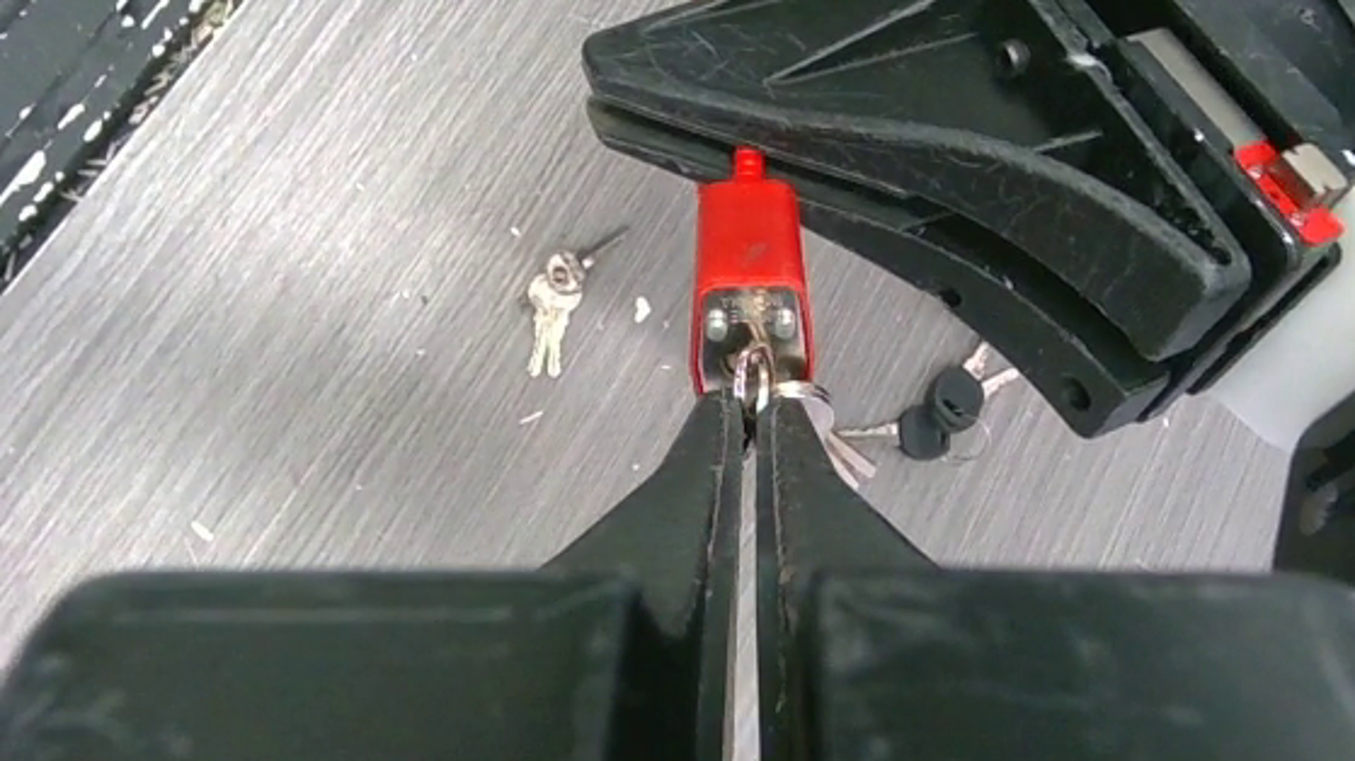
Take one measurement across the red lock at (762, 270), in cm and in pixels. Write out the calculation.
Real size ≈ 1.6 cm
Opposite edges: (696, 270), (803, 270)
Apparent size = 803 − 696 = 107 px
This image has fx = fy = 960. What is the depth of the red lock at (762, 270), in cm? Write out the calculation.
Depth = focal length × real size / apparent size = 960 × 1.6 / 107 = 14.4 cm
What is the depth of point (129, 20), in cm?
33.4
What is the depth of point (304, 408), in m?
0.36
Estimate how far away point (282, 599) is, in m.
0.03
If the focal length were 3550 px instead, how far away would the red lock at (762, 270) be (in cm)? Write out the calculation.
Depth = focal length × real size / apparent size = 3550 × 1.6 / 107 = 53.1 cm
